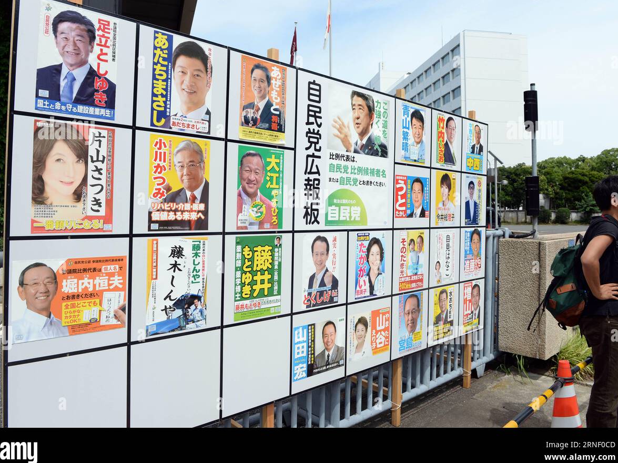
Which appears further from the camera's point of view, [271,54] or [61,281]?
[271,54]

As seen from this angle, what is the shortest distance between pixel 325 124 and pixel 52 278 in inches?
91.7

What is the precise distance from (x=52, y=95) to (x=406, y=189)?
3209 mm

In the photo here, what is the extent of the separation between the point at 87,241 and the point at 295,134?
5.65 ft

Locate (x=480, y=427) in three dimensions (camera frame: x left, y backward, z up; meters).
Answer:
(-1.69, -4.51, -1.94)

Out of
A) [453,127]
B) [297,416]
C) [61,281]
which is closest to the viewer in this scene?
[61,281]

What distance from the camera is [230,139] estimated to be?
303 cm

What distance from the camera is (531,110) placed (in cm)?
640

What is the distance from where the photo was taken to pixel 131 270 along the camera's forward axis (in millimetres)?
2587

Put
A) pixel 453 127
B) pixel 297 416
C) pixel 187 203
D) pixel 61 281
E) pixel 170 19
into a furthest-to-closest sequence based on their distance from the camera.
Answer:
pixel 170 19
pixel 453 127
pixel 297 416
pixel 187 203
pixel 61 281

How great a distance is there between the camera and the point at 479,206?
566 centimetres

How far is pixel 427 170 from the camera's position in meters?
4.78

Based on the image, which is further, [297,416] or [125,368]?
[297,416]

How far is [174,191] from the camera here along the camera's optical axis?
2.76 m

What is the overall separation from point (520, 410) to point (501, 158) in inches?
2631

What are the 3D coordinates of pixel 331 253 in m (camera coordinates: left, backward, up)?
(-0.19, -3.79, -0.18)

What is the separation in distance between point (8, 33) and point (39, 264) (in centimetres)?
946

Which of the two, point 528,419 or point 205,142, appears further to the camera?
point 528,419

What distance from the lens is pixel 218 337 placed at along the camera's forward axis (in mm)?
2996

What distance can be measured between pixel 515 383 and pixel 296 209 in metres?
4.06

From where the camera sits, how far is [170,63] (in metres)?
2.72

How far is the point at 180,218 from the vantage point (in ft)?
9.16

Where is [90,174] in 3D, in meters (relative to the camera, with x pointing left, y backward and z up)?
(1.19, -2.43, 0.31)
